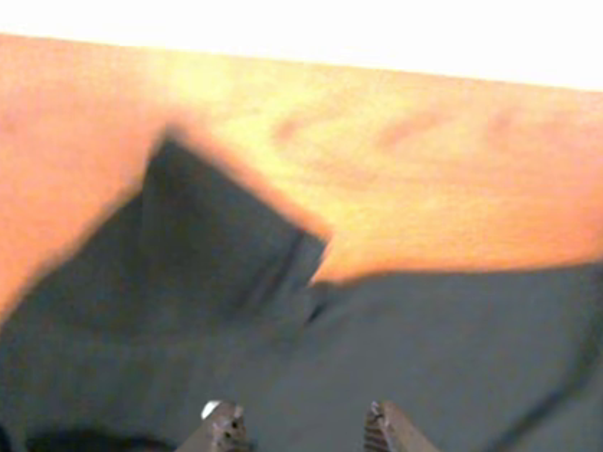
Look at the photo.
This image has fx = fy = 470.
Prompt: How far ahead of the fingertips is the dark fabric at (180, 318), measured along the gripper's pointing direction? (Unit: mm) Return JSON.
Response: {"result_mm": 190}

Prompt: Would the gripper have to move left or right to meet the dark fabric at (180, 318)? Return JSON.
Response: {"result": "left"}

